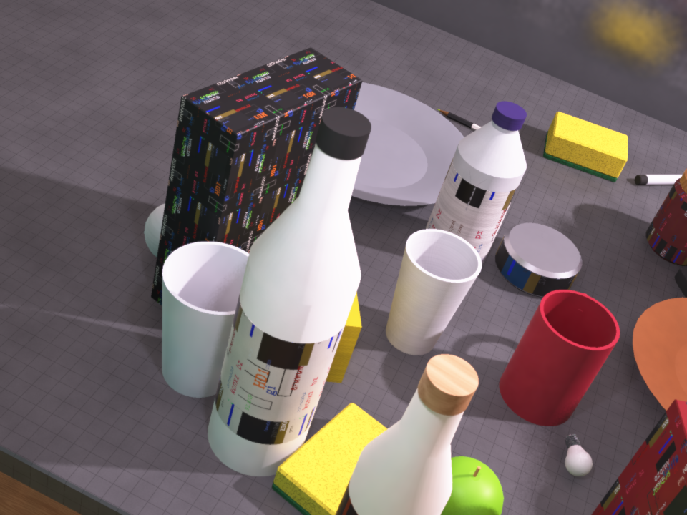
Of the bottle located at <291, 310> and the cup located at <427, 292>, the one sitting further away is the cup.
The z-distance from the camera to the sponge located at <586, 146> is 114.6cm.
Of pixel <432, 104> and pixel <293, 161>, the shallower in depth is pixel <293, 161>.
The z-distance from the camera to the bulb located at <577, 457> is 78.0cm.
